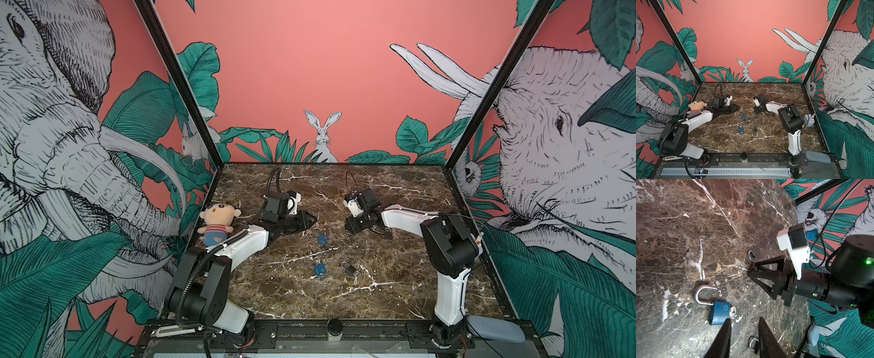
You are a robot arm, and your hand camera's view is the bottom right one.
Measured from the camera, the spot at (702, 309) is 6.6 inches away.
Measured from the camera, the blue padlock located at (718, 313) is 6.8 inches away.
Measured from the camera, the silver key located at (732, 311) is 8.2 inches away.
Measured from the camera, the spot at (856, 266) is 6.5 inches away.
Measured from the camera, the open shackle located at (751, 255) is 11.0 inches away.
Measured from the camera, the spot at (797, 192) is 24.9 inches away.
